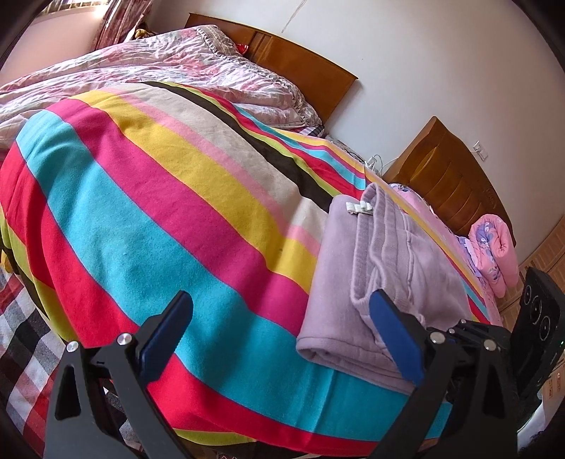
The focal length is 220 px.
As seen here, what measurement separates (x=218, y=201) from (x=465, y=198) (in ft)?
6.206

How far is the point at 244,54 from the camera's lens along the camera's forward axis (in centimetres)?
122.3

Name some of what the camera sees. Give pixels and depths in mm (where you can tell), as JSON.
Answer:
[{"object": "rolled pink quilt", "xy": [494, 247]}, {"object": "plaid sheet", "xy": [21, 335]}, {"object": "pink floral quilt", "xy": [177, 64], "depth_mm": 901}, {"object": "wooden headboard", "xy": [448, 184], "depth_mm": 1266}, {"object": "striped blanket", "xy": [159, 212], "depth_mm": 151}]

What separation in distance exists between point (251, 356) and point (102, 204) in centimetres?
16.3

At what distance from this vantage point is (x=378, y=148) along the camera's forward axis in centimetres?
145.5

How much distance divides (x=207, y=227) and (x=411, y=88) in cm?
169.7

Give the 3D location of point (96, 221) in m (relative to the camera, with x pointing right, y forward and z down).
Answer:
(-0.143, 0.124, -0.009)

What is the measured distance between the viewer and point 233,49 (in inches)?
43.04

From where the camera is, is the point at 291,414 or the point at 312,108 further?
the point at 312,108

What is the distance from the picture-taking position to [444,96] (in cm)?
102.7

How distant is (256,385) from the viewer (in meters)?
0.116

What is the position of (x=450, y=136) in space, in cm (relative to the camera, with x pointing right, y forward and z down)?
(122.8, 112.5, -70.4)

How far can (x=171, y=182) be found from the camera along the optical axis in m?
0.169

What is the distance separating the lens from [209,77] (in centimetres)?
96.2

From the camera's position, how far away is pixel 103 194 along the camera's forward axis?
0.135 m

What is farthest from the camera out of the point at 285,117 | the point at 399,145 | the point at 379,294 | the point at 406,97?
the point at 399,145

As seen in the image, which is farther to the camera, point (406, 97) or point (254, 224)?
point (406, 97)

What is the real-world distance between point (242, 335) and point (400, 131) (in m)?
1.702
